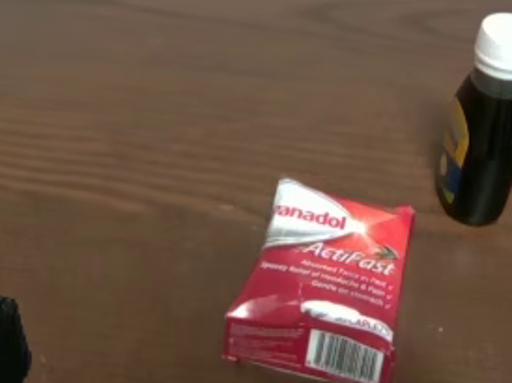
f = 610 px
open gripper how much for the packet?
Answer:
The true width of the packet is 62 mm.
